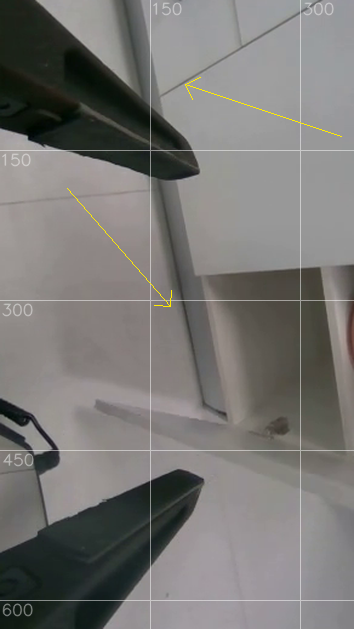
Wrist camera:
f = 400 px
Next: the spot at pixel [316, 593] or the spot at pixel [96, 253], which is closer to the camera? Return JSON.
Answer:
{"answer": "spot at pixel [96, 253]"}
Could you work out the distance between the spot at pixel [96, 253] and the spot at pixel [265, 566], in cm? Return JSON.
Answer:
{"answer_cm": 111.8}
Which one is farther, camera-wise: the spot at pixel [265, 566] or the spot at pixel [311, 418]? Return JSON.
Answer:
{"answer": "spot at pixel [265, 566]"}
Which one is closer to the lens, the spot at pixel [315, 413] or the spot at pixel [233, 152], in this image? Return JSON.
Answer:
{"answer": "spot at pixel [233, 152]"}
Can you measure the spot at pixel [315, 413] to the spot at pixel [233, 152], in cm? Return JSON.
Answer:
{"answer_cm": 59.3}
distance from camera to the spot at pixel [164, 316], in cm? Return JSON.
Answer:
{"answer_cm": 95.2}
